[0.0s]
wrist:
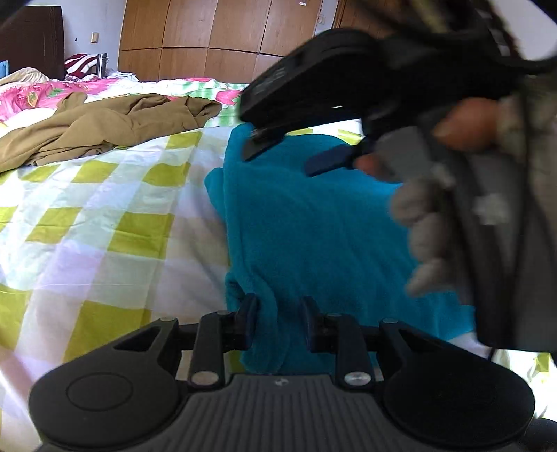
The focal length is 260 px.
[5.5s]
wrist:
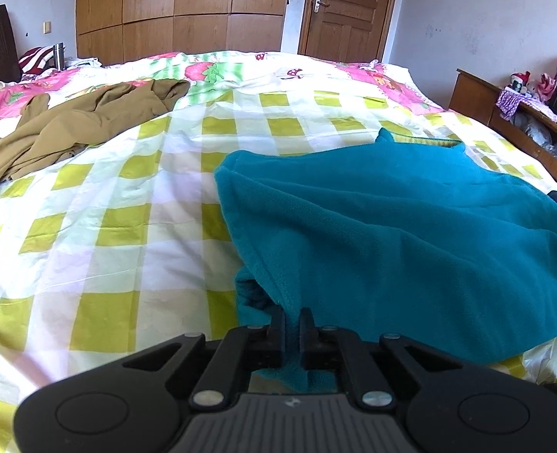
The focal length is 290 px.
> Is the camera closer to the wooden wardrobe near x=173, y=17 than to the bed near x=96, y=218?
nope
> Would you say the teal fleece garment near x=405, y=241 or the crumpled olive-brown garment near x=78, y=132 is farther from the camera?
the crumpled olive-brown garment
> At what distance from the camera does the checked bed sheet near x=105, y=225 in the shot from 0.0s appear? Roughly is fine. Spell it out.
twenty-one centimetres
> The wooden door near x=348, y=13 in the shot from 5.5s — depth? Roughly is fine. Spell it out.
two hundred twenty centimetres
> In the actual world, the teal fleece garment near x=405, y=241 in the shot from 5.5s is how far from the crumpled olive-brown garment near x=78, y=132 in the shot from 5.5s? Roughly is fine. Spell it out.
forty-eight centimetres
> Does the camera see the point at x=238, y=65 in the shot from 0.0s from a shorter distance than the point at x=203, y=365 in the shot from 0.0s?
nope
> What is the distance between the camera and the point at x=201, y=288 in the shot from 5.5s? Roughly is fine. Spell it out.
twenty-two centimetres
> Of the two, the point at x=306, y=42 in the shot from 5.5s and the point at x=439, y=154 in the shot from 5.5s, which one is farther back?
the point at x=306, y=42 in the shot from 5.5s
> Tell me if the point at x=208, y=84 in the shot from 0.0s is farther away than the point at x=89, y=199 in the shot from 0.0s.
yep
